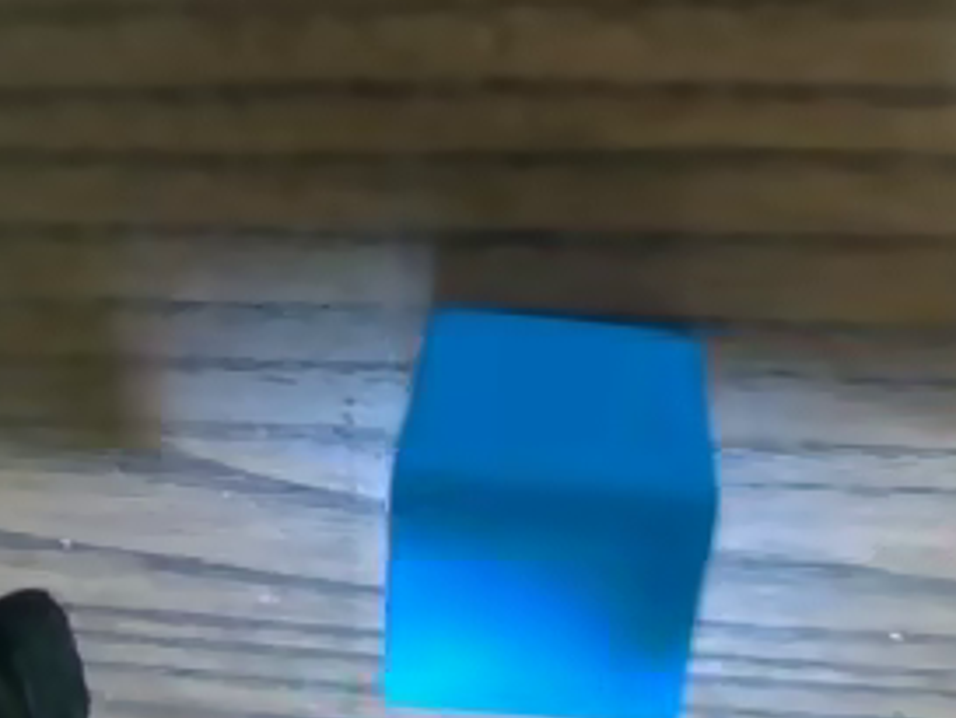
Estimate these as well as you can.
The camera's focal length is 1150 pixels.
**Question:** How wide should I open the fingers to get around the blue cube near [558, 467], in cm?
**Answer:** 2.5 cm.

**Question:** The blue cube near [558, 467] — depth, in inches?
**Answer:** 3.6 in.

